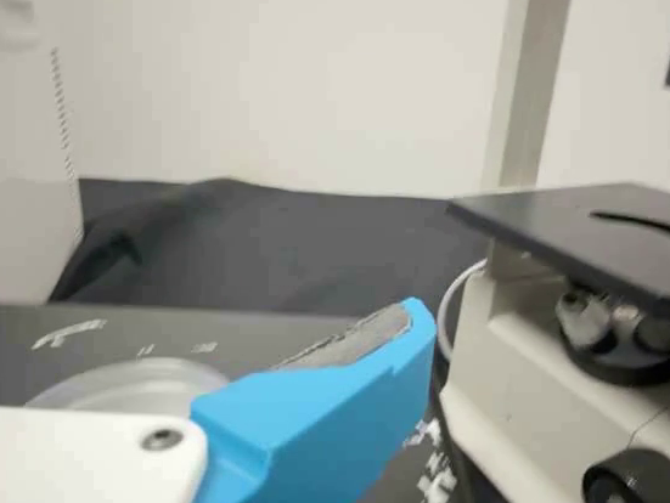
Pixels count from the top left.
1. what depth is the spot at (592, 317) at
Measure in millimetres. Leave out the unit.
311
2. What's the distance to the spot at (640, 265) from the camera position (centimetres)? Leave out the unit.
26.6
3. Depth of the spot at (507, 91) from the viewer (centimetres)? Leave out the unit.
39.3
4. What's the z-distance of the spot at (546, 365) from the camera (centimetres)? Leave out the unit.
34.1
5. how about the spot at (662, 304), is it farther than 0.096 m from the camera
yep
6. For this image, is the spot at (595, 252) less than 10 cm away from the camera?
nope
